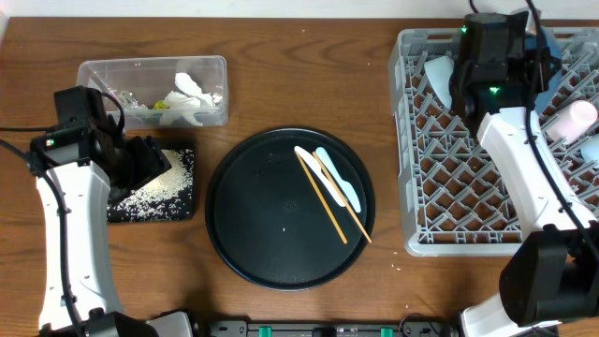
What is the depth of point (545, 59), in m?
0.63
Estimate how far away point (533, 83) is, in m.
0.65
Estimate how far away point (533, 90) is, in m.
0.65
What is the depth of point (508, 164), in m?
0.52
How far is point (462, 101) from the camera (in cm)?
57.9
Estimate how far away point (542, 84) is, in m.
0.63
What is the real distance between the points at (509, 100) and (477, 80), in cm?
6.4
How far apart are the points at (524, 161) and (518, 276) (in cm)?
13.1
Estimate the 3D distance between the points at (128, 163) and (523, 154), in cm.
52.8
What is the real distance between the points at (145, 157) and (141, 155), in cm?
0.7
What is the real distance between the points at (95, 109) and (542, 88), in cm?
64.1
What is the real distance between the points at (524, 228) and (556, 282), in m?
0.07
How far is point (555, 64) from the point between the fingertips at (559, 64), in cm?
1.6
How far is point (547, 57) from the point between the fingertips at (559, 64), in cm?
9.4
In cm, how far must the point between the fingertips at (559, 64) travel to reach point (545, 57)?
10.4
